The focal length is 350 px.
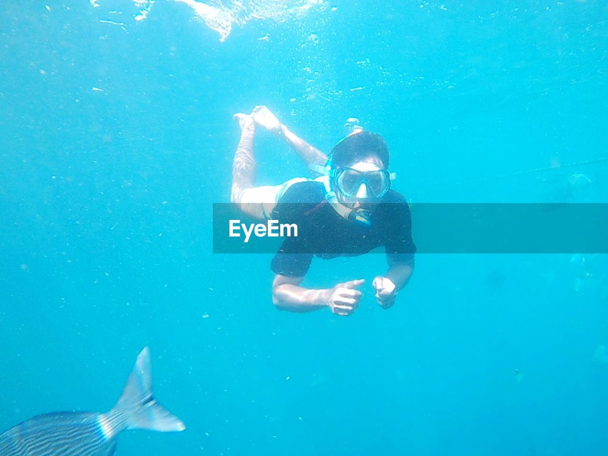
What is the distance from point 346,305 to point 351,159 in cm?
208

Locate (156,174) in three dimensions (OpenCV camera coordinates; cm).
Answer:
(-704, -254, 1652)

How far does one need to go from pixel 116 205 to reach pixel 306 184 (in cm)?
1653

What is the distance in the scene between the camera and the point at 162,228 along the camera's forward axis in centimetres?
2184

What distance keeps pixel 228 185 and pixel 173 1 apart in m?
10.1

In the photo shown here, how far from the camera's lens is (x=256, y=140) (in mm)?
13688

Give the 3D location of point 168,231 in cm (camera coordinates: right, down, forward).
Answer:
(-867, 20, 2220)

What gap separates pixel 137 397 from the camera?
3900 millimetres

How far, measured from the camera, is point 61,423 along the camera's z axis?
3371 millimetres

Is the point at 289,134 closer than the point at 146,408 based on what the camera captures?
No

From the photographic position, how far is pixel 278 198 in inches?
231

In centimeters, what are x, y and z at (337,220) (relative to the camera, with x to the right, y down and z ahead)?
(43, -10, 457)

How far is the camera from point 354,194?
4289 millimetres

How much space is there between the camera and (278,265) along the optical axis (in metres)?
4.78

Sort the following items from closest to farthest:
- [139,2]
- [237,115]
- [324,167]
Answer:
[324,167]
[139,2]
[237,115]

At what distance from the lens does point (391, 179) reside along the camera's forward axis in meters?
4.46

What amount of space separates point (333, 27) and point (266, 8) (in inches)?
74.9

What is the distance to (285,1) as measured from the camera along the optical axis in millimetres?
8234

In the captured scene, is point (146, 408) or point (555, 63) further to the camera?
point (555, 63)

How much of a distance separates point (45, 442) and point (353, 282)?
3.26 meters

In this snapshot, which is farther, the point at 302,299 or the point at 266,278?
the point at 266,278

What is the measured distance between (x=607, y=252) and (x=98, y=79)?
42468mm

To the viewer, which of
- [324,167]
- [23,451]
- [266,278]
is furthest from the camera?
[266,278]
